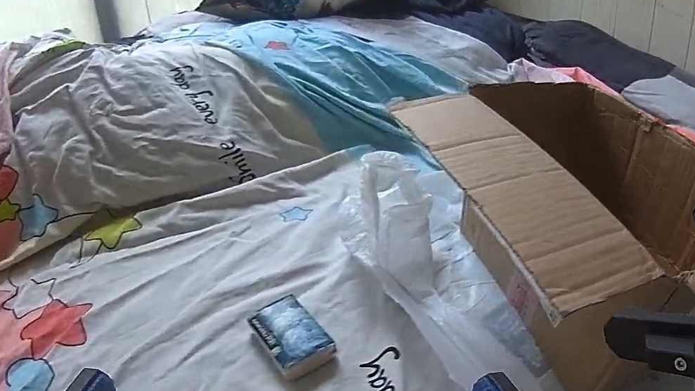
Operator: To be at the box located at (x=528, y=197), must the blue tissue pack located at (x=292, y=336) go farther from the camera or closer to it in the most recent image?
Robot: closer
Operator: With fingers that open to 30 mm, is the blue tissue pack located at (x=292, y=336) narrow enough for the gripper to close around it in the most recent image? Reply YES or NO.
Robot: NO.
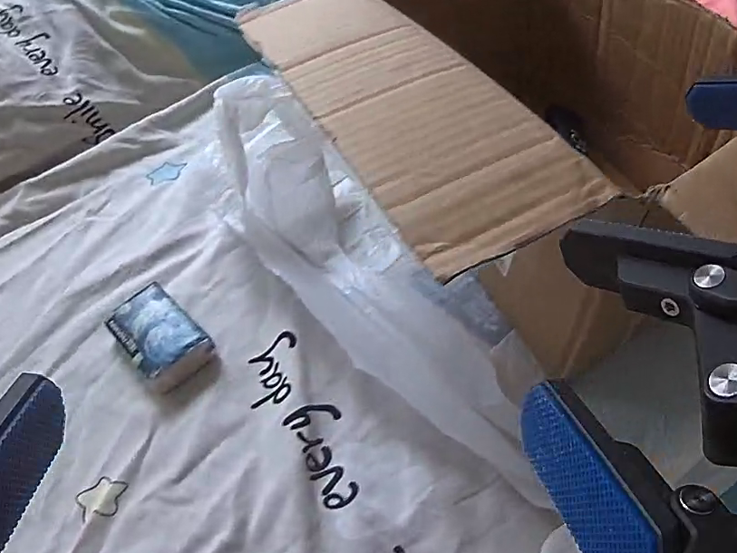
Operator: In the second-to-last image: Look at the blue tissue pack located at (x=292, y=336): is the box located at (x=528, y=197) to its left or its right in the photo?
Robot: right
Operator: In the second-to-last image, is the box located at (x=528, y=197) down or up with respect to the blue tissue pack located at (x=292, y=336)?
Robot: up
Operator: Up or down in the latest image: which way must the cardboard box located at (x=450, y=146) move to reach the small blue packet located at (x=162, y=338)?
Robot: down
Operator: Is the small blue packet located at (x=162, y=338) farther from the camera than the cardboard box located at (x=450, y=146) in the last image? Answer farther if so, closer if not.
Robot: farther
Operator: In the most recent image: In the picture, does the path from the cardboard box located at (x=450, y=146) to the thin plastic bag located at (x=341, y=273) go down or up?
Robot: down
